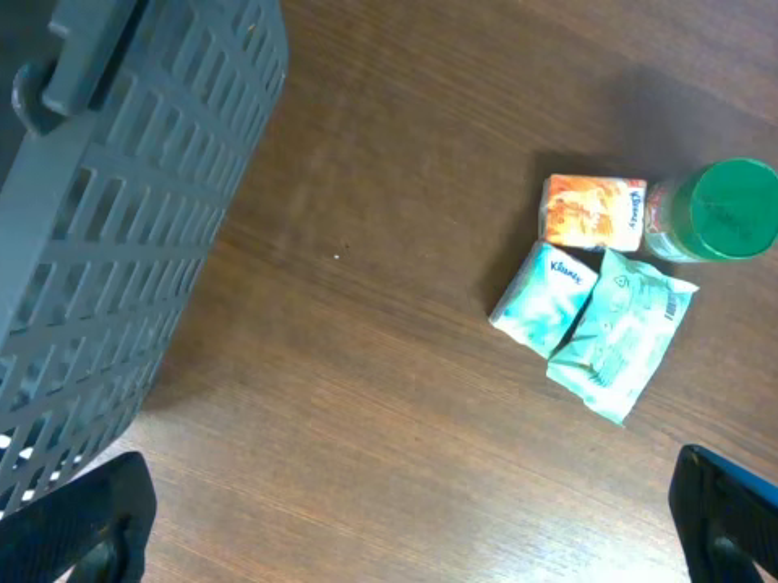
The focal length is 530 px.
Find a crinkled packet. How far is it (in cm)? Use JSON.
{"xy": [603, 365], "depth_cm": 38.4}
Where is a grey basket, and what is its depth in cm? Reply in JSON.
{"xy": [67, 292], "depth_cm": 20.7}
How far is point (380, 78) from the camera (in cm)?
41.3
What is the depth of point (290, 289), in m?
0.416
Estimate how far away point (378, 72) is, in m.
0.413
